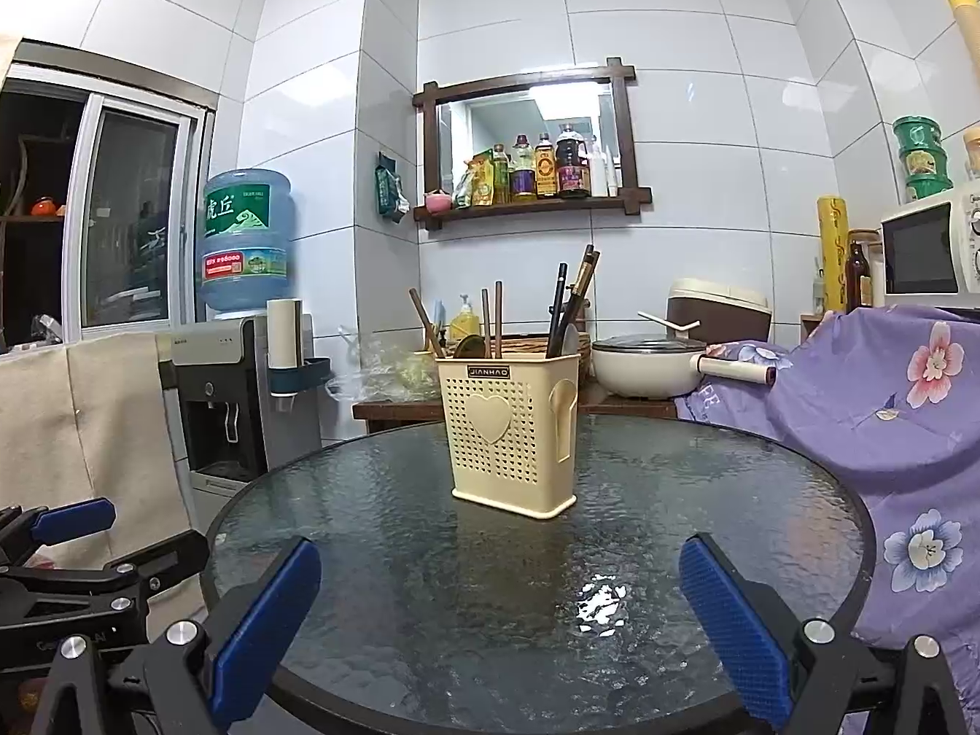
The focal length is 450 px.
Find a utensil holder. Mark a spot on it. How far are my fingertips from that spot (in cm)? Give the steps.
Where the fingertips would meet: pixel (501, 531), depth ≈ 12.9 cm
Utensil holder: pixel (512, 408), depth ≈ 42.5 cm
Forward = object depth - fingertip depth = 42.5 - 12.9 = 29.6 cm
Right of the fingertips ≈ 1.2 cm
Down from the fingertips ≈ -3.5 cm
Total distance = sqrt(forward^2 + right^2 + down^2) = sqrt(29.6^2 + 1.2^2 + (-3.5)^2) = 29.8 cm
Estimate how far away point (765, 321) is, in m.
1.043
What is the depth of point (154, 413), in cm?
96.9
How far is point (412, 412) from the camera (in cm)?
109.2
